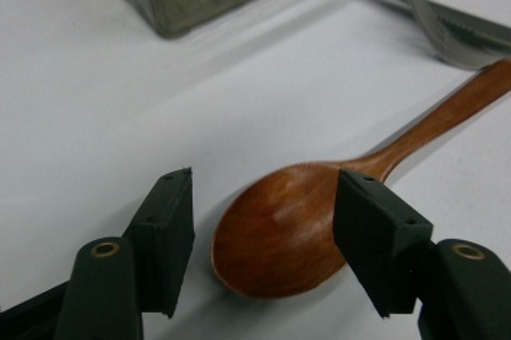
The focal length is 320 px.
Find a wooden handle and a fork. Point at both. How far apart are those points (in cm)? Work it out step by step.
Wooden handle: pixel (500, 77), depth ≈ 16.3 cm
Fork: pixel (463, 54), depth ≈ 16.6 cm
Difference across the image ≈ 2.1 cm
Depth difference = 16.6 − 16.3 = 0.3 cm
Total distance = √(difference across the image² + depth difference²) = √(2.1² + 0.3²) = 2.1 cm
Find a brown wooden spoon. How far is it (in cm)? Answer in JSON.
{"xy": [277, 256], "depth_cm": 9.9}
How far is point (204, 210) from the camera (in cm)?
12.5
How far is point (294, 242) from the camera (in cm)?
10.0
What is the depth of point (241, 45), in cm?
16.6
